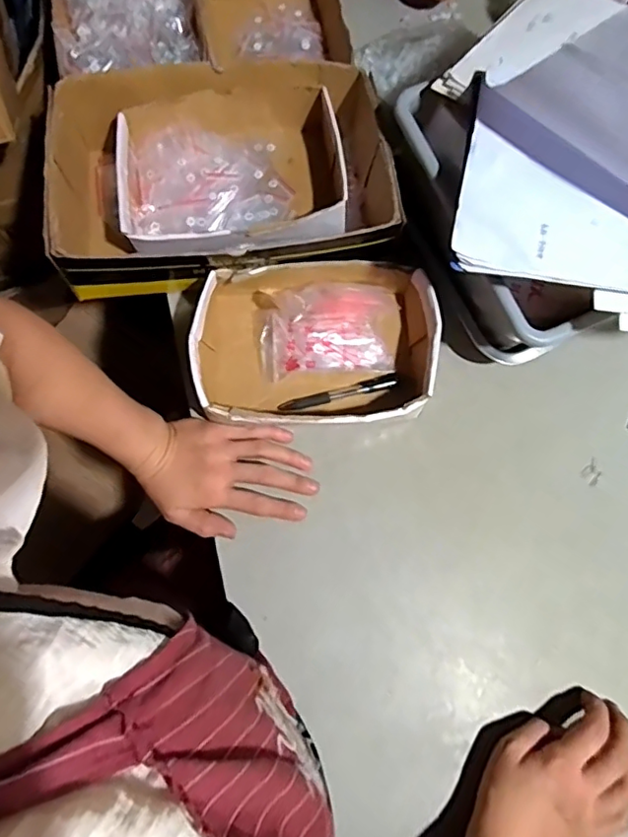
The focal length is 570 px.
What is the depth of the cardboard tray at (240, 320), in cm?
59.1
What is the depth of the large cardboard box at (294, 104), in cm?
63.1
